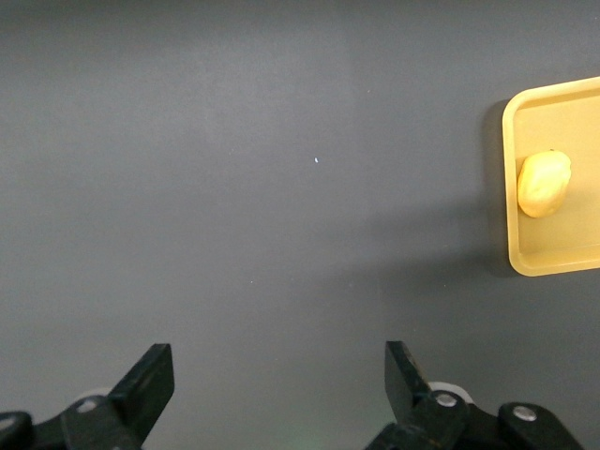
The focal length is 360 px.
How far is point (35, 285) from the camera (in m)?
0.604
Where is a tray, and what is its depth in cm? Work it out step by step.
Position in the image: (557, 116)
Opposite edges: (551, 85), (551, 273)
Size in the image = 273 - 85 = 188 px
Real size ≈ 25.5 cm
Distance = focal length × real size / size in the image = 360 × 25.5 / 188 = 48.8 cm
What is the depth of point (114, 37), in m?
0.513
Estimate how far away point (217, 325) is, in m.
0.597
